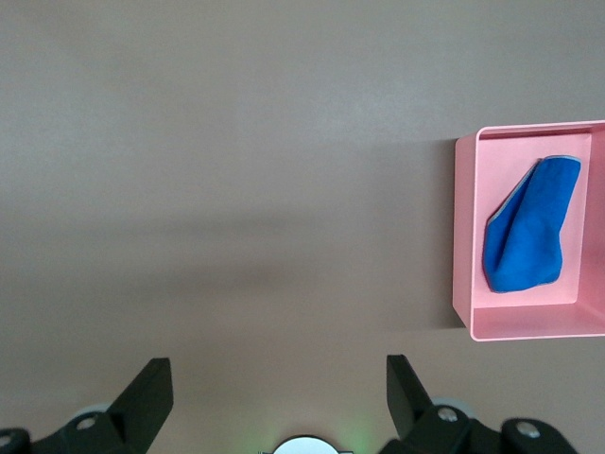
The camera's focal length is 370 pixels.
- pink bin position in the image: (463,237)
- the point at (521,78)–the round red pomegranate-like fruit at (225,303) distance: Not in frame
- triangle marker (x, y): Not in frame
